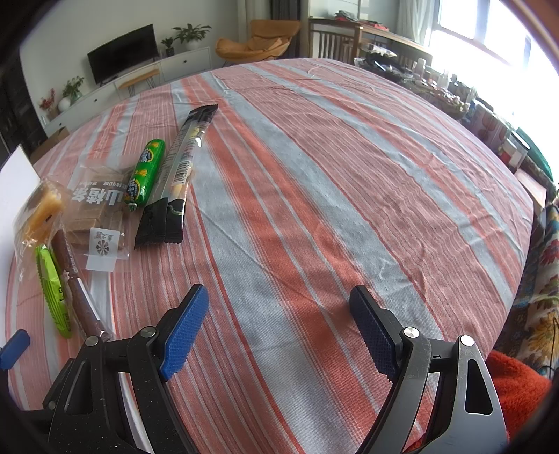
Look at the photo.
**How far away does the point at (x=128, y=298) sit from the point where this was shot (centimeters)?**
11.4 centimeters

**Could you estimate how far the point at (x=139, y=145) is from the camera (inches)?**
8.8 inches

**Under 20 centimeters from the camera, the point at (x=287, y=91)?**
no

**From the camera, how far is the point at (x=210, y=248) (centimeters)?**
13.7 centimeters

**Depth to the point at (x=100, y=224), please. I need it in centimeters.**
13.0 centimeters

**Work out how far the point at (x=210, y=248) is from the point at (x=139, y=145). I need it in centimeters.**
20.3 centimeters

